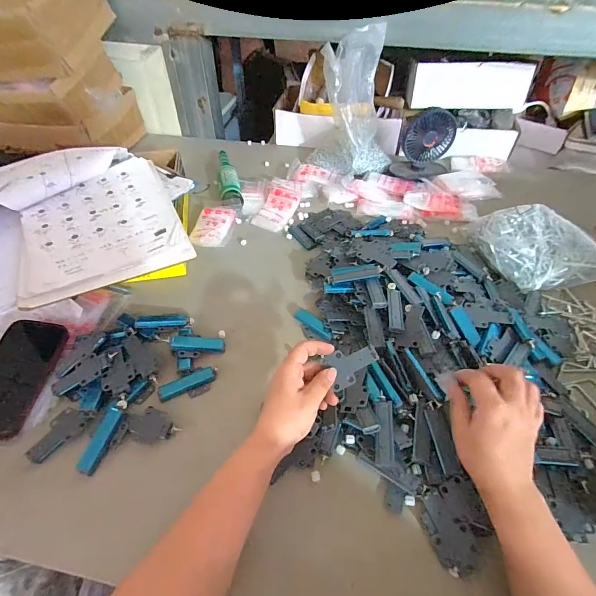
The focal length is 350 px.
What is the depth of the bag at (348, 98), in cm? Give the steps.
Edge pixels: (350, 32), (352, 176)
True size ≈ 33.6 cm
Size in the image = √((352 - 350)² + (176 - 32)²) = 144 px
Depth = focal length · true size / size in the image = 350 · 33.6 / 144 = 81.7 cm
